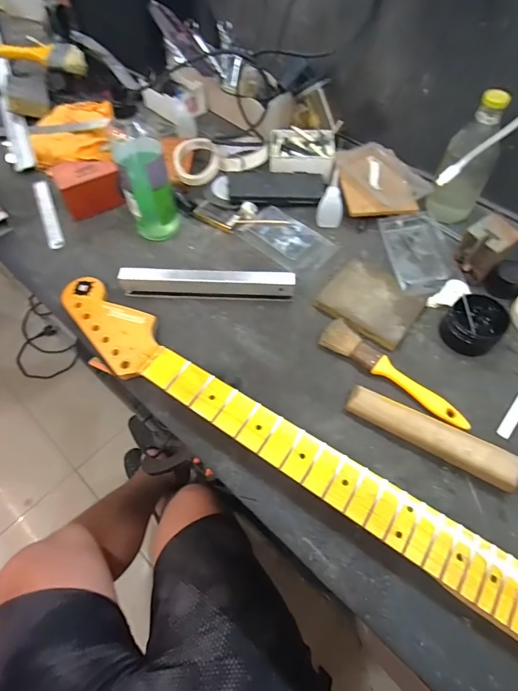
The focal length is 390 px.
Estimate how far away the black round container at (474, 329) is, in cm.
48.6
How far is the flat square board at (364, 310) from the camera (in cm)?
52.1
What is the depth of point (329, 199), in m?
0.567
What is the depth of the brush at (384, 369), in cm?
46.8
